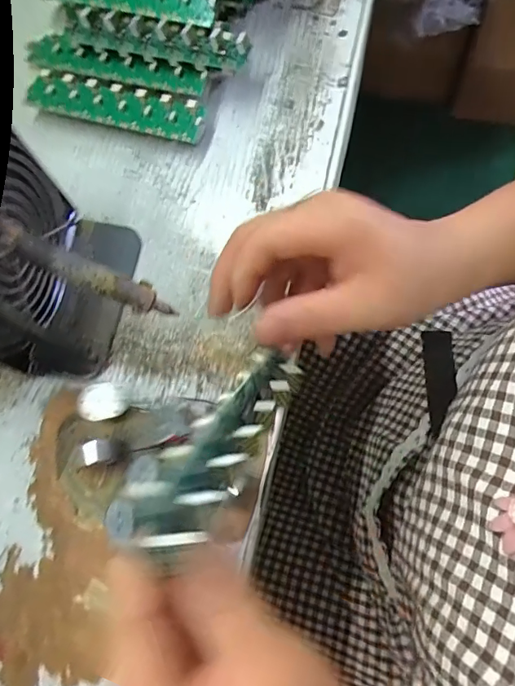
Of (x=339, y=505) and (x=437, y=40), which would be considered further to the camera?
(x=437, y=40)

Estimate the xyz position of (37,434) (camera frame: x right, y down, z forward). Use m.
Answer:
(-0.136, 0.057, 0.292)

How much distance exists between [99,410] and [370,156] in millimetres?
1295

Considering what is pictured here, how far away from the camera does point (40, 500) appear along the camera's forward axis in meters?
0.281

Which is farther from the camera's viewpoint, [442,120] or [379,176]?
[379,176]

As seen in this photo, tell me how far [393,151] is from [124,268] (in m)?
1.227

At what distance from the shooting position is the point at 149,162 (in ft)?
1.131

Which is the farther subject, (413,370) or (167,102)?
(413,370)

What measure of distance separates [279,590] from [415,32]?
1035 millimetres

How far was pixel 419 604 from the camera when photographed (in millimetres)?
225

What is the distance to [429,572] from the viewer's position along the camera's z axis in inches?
8.90

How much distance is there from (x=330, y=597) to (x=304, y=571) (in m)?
0.031

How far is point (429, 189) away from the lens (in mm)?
1453

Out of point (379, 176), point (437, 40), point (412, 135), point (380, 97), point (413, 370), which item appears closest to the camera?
point (413, 370)

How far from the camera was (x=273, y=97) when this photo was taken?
0.353 meters

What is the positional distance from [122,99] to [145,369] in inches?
7.84

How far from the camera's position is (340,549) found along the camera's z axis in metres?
0.435

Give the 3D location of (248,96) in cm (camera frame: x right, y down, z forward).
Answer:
(-0.7, -18.5, 35.4)

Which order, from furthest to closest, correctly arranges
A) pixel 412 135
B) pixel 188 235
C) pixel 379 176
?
pixel 379 176 > pixel 412 135 > pixel 188 235

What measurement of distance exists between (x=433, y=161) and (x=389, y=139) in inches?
6.39

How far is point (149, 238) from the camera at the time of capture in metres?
0.326

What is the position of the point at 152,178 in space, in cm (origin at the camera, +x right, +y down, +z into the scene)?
(-7.5, -11.8, 34.0)

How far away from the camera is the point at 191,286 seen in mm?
312
